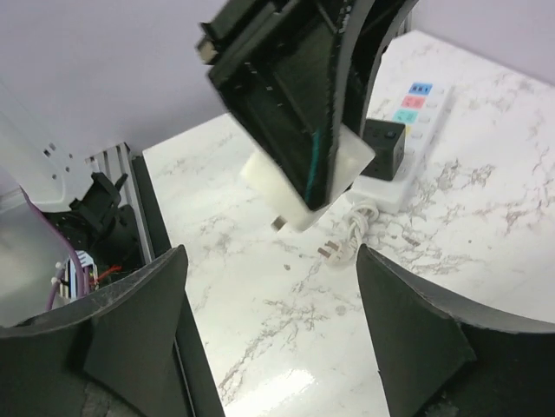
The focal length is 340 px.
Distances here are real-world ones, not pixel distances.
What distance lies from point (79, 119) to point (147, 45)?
20.4 centimetres

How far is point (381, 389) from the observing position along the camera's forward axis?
0.34 metres

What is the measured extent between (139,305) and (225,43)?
0.401 feet

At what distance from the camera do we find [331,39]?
0.14 meters

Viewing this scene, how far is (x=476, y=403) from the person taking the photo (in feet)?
0.21

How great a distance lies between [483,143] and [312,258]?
1.096ft

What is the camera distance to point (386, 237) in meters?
0.46

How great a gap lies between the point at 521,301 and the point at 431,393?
38.0cm

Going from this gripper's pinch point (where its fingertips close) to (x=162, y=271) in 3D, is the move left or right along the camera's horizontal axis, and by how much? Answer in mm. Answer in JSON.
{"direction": "left", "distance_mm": 38}

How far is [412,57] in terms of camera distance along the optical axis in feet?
2.41

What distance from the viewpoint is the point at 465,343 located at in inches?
2.53

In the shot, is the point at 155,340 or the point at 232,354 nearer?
the point at 155,340

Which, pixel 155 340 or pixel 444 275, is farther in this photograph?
pixel 444 275

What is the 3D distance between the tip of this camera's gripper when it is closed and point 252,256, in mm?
340

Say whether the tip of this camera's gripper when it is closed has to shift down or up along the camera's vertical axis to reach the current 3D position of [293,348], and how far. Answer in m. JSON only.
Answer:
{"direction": "down", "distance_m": 0.140}

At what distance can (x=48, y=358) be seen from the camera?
6.0cm

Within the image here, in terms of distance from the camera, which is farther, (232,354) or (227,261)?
(227,261)

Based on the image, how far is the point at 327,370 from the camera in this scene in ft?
1.20

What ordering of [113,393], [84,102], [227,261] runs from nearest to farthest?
[113,393] < [227,261] < [84,102]

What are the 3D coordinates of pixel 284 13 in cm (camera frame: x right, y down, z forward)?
(0.4, -8.0, 13.8)

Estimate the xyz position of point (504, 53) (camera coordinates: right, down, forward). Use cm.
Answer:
(43.5, -29.7, 63.9)

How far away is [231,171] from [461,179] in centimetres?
37.2

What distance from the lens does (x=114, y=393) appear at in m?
0.08

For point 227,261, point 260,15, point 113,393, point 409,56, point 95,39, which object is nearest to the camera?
point 113,393

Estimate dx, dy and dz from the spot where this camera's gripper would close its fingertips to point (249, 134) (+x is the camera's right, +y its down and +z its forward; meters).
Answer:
(-0.012, -0.060, 0.027)

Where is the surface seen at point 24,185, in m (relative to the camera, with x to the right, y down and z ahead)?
(-0.282, -0.027, 0.377)

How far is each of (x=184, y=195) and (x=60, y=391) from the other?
21.63 inches
